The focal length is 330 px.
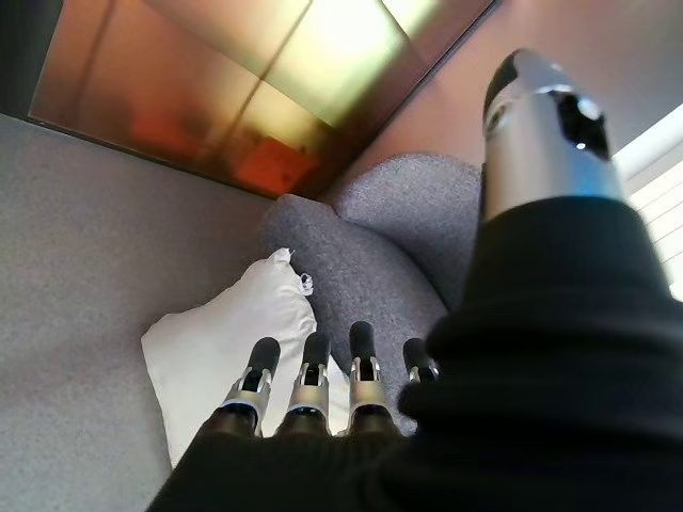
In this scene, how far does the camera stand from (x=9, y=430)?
53.4cm

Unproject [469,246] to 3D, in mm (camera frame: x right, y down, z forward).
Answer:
(452, -50, 1154)

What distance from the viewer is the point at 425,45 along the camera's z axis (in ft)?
4.439

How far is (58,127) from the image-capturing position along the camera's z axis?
984 millimetres

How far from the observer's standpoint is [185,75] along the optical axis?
104.0 centimetres

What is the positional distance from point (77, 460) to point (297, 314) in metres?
0.457

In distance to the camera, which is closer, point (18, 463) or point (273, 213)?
point (18, 463)

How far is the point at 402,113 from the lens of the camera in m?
1.532

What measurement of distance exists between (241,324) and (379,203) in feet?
1.889

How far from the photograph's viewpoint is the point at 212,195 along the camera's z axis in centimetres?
128.5

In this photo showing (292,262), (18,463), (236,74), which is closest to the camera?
(18,463)

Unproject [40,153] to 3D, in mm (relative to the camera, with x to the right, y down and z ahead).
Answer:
(-811, -292, 884)

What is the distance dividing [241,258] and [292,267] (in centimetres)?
43.9

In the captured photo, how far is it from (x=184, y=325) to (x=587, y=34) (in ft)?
5.006

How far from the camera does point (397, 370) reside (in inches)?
27.36

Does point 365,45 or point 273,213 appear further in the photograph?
point 365,45

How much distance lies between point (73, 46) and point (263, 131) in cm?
61.3

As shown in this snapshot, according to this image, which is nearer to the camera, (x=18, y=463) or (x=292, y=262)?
(x=18, y=463)

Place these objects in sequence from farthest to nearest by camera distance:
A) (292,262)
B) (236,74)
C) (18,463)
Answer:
(236,74), (292,262), (18,463)

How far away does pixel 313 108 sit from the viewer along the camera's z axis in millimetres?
1349

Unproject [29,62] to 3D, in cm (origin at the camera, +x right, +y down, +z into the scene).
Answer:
(-80.8, -51.7, 84.0)

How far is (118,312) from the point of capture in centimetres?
77.7

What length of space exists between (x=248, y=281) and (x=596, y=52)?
4.343 feet
